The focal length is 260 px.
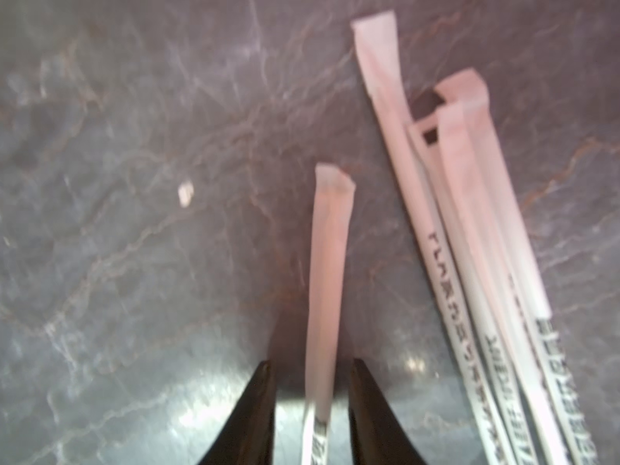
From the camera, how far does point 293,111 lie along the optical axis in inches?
3.56

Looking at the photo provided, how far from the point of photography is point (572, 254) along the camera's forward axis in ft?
0.315

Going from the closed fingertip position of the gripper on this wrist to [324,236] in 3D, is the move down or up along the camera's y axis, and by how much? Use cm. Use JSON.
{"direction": "up", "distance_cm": 4.8}

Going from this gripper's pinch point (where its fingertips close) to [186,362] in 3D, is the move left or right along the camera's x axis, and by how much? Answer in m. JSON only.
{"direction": "left", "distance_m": 0.047}

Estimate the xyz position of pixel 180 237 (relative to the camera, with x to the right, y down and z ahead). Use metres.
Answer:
(-0.047, 0.002, 0.095)

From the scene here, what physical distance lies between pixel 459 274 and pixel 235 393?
0.094 metres

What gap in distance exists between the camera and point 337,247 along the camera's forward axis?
0.093 m

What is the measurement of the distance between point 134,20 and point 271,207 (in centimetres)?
7.4

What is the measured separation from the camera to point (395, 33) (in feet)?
0.289

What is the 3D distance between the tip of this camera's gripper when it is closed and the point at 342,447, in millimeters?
32

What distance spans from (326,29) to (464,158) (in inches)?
2.48

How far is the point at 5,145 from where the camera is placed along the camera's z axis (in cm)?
9.1

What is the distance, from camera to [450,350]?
9.9 cm

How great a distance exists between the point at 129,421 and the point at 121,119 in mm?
106

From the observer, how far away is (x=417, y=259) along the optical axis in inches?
3.77

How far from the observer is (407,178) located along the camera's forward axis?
91mm

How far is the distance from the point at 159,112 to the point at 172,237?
41mm

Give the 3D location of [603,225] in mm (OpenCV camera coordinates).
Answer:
(107, -2, 95)

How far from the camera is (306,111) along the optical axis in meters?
0.090

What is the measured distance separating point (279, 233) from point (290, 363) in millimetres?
46

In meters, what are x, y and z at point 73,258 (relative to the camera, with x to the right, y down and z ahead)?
(-0.087, 0.009, 0.095)

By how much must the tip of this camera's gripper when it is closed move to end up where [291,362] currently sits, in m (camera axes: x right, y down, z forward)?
(-0.007, -0.004, 0.004)
